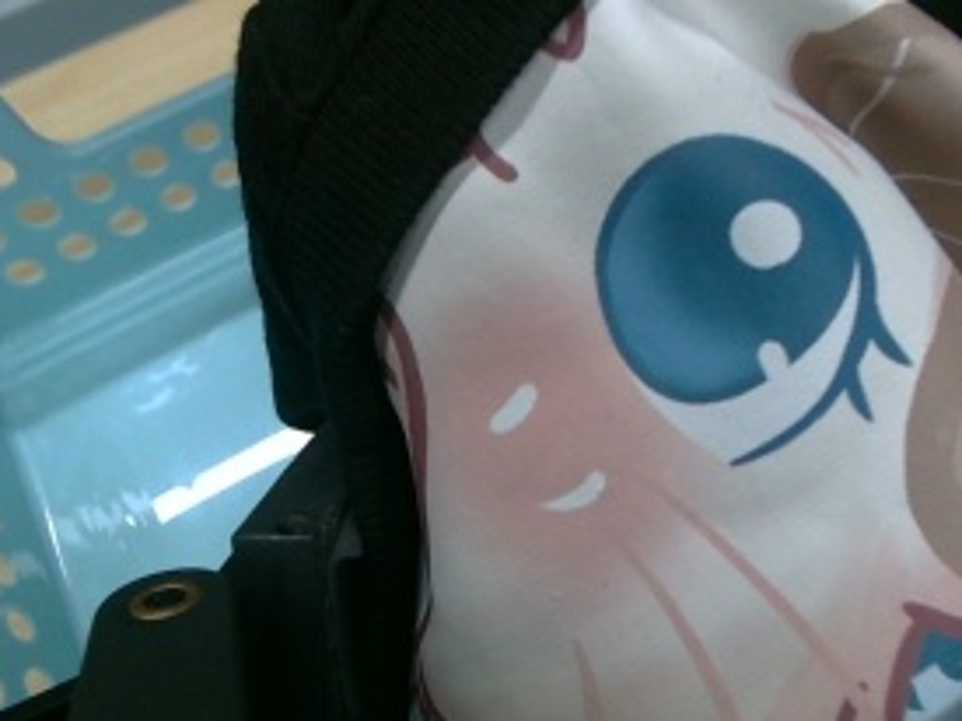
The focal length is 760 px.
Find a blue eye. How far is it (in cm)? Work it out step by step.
Pixel: (736, 271)
Opposite edges: (688, 141), (790, 439)
Apparent size = √((790 - 688)² + (439 - 141)²) = 315 px
Actual size ≈ 2.4 cm
Depth = focal length · actual size / apparent size = 760 · 2.4 / 315 = 5.8 cm
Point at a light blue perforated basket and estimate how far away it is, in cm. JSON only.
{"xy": [50, 442], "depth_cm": 21.4}
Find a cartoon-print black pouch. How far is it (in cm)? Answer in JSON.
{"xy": [652, 229], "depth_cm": 5.7}
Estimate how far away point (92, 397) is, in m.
0.22
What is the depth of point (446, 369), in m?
0.06
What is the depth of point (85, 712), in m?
0.06
